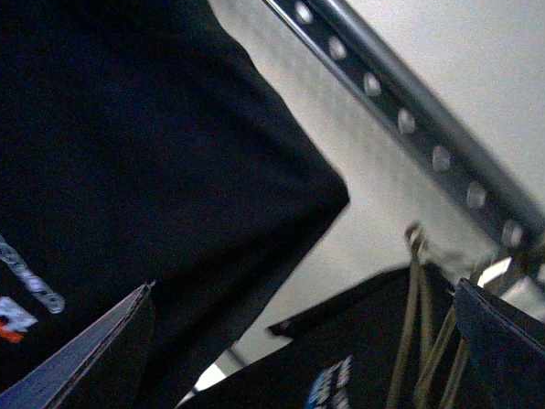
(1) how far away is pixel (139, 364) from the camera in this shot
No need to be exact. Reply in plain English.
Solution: Around 9 centimetres.
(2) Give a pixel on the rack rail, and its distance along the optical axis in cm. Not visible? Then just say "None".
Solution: (411, 123), 38 centimetres
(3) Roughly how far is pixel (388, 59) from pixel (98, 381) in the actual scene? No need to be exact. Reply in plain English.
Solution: Roughly 37 centimetres in a straight line.
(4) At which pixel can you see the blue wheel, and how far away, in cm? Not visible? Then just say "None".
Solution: None
